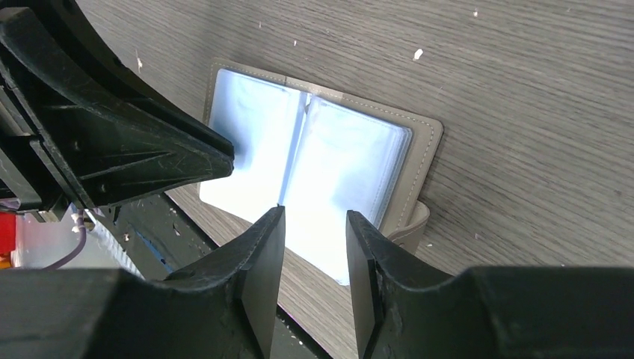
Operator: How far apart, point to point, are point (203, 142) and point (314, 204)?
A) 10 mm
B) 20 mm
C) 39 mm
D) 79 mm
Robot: D
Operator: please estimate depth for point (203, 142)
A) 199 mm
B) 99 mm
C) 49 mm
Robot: A
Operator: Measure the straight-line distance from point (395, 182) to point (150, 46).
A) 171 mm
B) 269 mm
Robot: B
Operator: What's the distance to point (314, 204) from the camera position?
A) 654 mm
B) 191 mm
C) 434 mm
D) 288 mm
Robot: B
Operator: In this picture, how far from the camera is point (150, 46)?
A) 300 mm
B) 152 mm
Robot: A
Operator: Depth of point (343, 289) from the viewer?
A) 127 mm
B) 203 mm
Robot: B
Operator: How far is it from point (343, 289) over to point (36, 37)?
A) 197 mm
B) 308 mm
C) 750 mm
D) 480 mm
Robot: A
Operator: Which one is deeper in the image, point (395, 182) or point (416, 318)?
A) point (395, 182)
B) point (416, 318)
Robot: A
